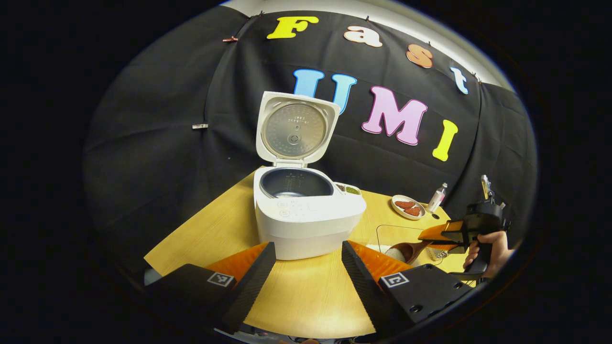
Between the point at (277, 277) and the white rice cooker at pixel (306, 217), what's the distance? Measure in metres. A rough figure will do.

approx. 0.19 m

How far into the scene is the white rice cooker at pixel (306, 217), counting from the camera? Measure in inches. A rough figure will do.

approx. 10 in

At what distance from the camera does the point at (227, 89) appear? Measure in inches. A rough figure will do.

approx. 27 in

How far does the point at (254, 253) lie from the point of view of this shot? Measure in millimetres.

approx. 115 mm

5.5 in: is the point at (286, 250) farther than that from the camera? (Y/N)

Y

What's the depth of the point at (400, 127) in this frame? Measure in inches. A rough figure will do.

approx. 26 in

